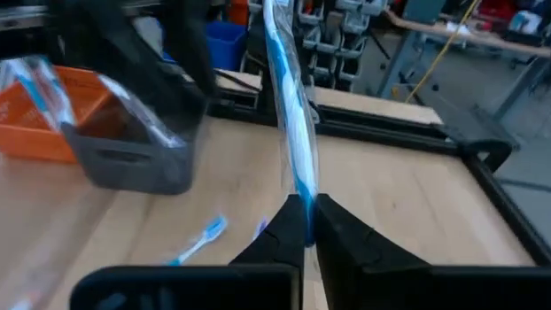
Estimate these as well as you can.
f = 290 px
Checking: how far is the spot at pixel (223, 64) from my camera right now? No need to be exact.
About 196 centimetres.
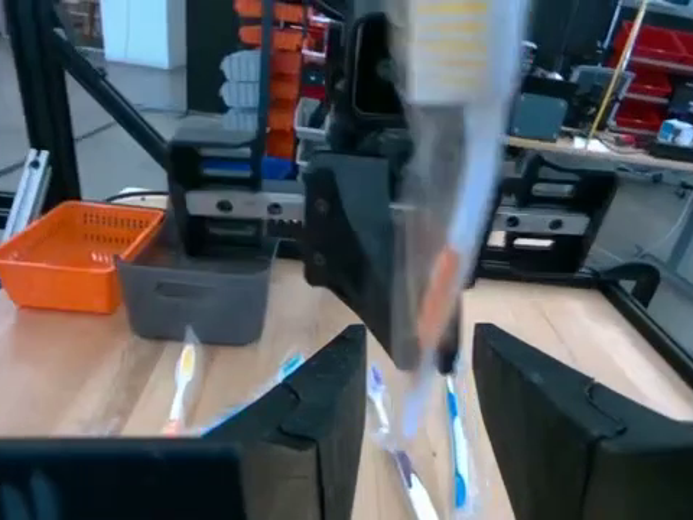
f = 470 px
Checking: how far is the spot at pixel (402, 354) from my camera right now? No need to be exact.
About 14 centimetres.
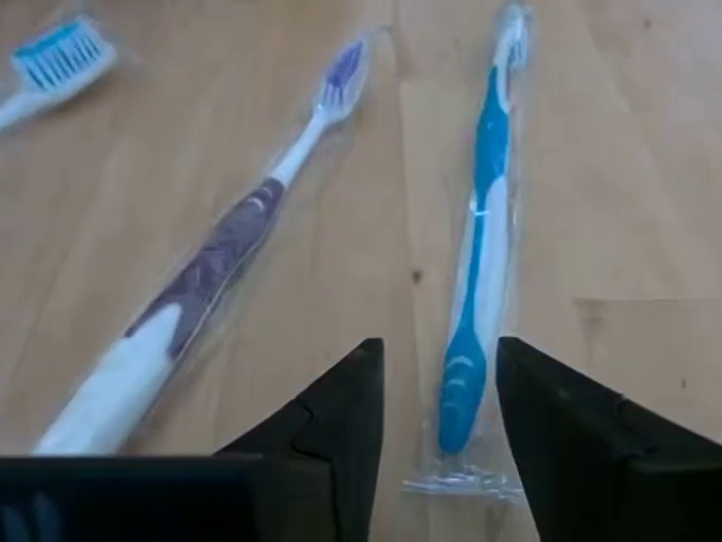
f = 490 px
Checking: how far is the spot at pixel (35, 211) from my camera right now? No need to be exact.
About 14 centimetres.
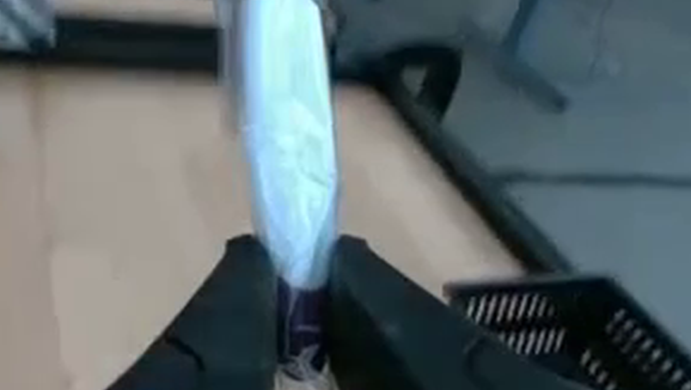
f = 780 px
Checking: how far is the spot at pixel (515, 149) from my camera right now? No need to be exact.
About 266 centimetres.
